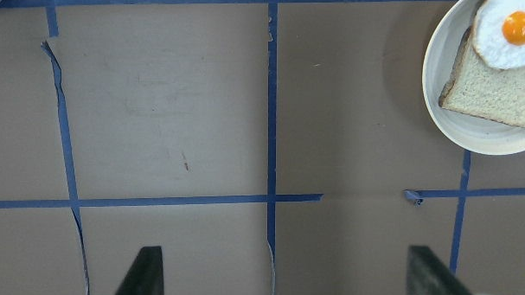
| wrist-cam fingertip alignment to the fried egg @ column 499, row 24 | 24.9 cm right, then 12.0 cm up |
| TCP approach distance the bread @ column 482, row 91 | 29.8 cm |
| forward TCP travel left to the plate @ column 482, row 136 | 31.5 cm |
| lateral correction for the bread @ column 482, row 91 | 24.5 cm right |
| forward TCP travel left to the fried egg @ column 499, row 24 | 28.0 cm |
